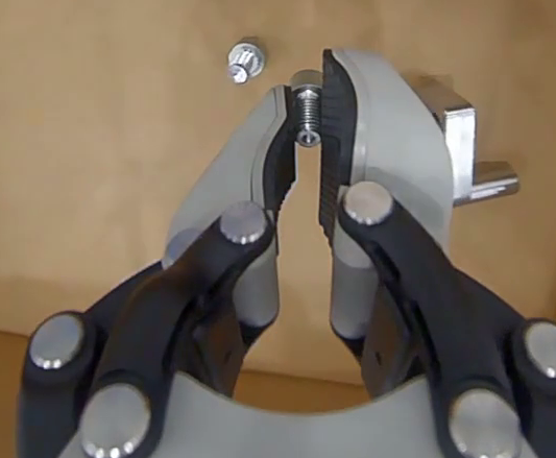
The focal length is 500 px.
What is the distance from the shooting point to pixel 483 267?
201 millimetres

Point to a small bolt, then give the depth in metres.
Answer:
[304, 110], 0.122 metres

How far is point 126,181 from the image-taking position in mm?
195

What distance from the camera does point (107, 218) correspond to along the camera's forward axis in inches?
8.09

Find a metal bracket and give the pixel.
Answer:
[461, 149]

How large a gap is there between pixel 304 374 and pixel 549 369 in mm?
178

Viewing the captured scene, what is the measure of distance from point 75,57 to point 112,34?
0.055 ft

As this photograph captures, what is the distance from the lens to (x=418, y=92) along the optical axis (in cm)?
15.8

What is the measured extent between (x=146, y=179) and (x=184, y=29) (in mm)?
62

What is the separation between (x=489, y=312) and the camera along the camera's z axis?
8.2 cm

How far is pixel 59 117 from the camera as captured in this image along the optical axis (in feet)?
0.594

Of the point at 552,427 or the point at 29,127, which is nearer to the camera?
the point at 552,427

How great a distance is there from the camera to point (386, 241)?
0.088 meters

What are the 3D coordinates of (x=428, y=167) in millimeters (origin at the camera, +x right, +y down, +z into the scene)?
(32, -12, 102)

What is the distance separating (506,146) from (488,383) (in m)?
0.124

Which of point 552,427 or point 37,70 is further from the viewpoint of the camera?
point 37,70

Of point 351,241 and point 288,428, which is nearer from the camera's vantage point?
point 288,428

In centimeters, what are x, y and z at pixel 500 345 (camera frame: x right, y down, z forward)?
(3.3, 1.7, 7.9)

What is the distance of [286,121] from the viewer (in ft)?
0.376
